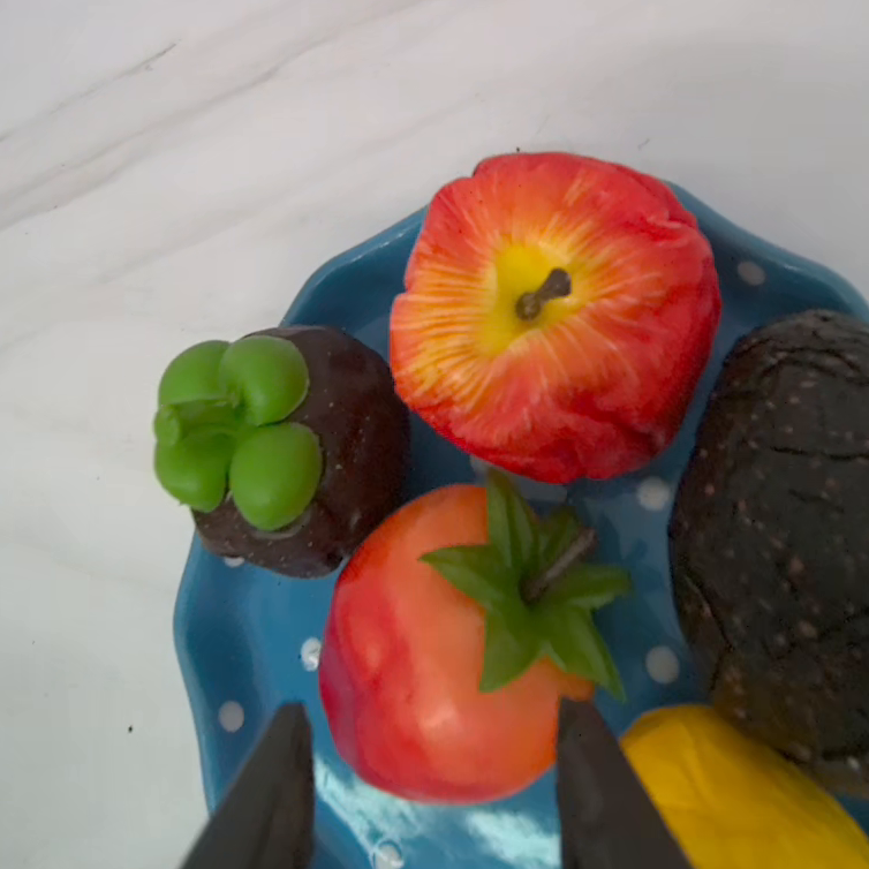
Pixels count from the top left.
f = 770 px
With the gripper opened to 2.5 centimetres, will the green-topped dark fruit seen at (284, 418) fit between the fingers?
no

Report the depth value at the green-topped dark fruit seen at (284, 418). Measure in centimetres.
It's about 17.4 centimetres away.

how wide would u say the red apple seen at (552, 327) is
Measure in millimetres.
62 millimetres or so.

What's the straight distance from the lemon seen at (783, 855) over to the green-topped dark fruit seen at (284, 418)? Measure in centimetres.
The distance is about 12.0 centimetres.

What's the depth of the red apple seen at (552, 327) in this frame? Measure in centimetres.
Its depth is about 14.3 centimetres.

